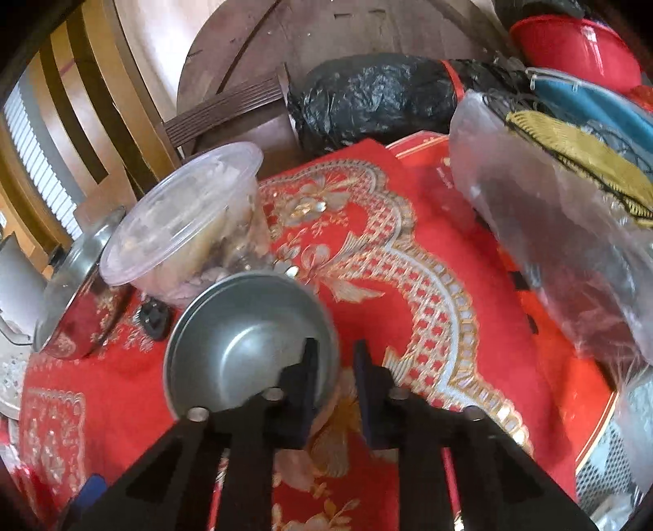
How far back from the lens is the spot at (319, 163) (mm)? approx. 327 millimeters
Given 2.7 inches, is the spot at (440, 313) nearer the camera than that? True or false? false
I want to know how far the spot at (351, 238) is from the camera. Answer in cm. approx. 21.2 centimeters
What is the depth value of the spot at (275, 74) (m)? approx. 0.477 meters
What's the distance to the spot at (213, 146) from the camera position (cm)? approx. 58.8 centimeters
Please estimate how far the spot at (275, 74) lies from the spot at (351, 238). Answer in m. approx. 0.589 meters
